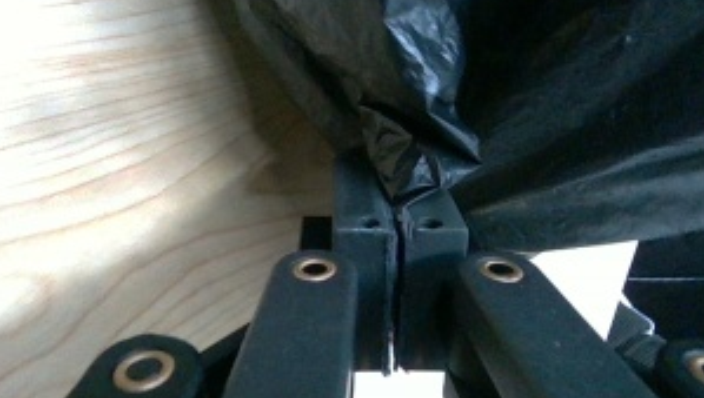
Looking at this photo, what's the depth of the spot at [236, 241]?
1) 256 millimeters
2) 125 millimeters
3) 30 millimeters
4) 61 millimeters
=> 2) 125 millimeters
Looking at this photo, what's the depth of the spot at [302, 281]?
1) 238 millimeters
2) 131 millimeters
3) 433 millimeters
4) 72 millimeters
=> 4) 72 millimeters
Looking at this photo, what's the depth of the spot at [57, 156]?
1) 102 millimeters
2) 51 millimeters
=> 1) 102 millimeters
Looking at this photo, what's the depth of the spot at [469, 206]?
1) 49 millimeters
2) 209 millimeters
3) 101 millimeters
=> 3) 101 millimeters
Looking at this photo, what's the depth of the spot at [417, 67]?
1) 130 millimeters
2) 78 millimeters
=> 2) 78 millimeters
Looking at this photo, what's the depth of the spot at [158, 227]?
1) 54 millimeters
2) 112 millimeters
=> 2) 112 millimeters
